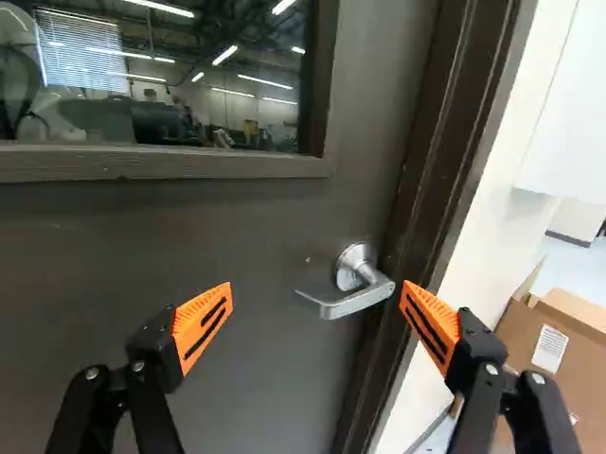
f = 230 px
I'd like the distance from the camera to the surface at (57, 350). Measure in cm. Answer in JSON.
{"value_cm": 19.4}
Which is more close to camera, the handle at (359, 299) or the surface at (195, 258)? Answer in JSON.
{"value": "surface at (195, 258)"}
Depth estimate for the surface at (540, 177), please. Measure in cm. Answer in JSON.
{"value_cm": 40.1}
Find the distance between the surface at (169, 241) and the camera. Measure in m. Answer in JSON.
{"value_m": 0.213}
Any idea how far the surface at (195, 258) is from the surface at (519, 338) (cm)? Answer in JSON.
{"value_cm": 111.1}
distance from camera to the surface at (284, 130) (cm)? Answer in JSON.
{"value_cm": 25.1}
